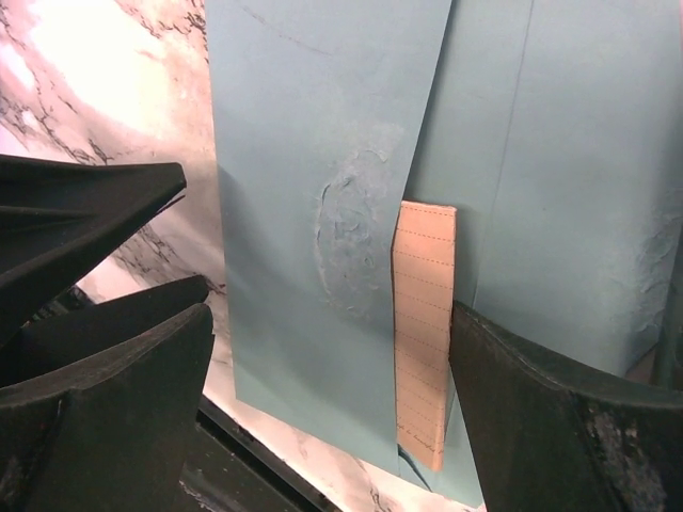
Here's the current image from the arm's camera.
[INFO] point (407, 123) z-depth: 5 in
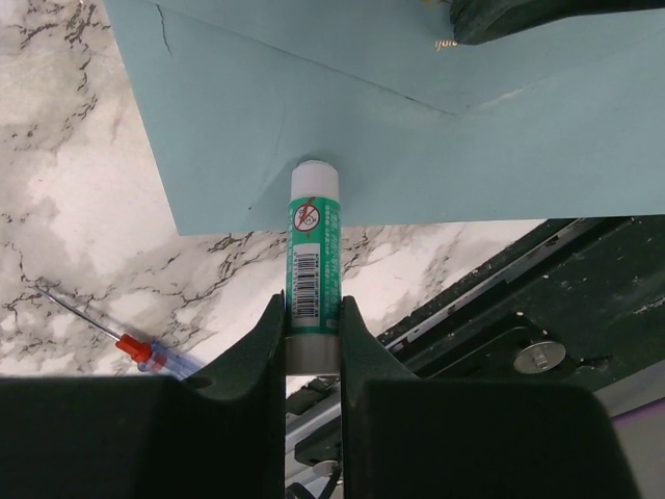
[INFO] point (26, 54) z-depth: 5 in
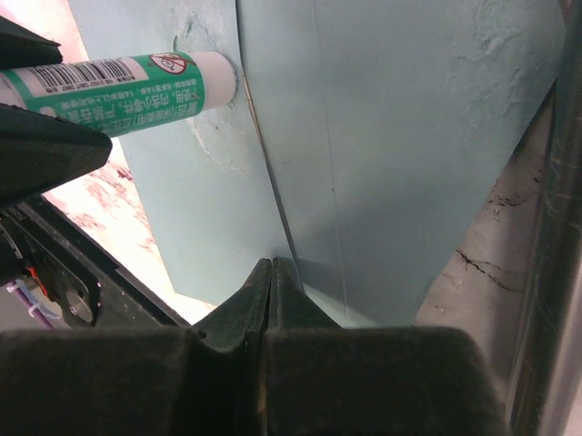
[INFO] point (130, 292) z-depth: 10 in
